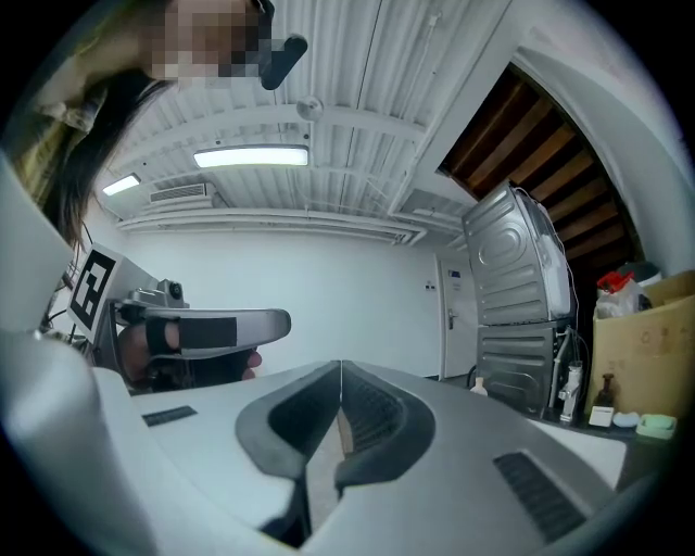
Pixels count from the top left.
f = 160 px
Point (x=427, y=370) appears at a camera distance of 2.1 m.
The image puts point (x=483, y=353) at a depth of 0.8 m.
Point (x=306, y=151) and point (x=211, y=200) are 1.7 m apart.
Of point (x=211, y=200) and point (x=452, y=345), the shallower in depth is point (x=211, y=200).
The camera is separated from point (x=351, y=239) by 2.5 m.
In camera coordinates, point (x=306, y=151) has a depth of 1.2 m.
From the viewpoint of this photo, point (x=319, y=277) is 2.3 m away.
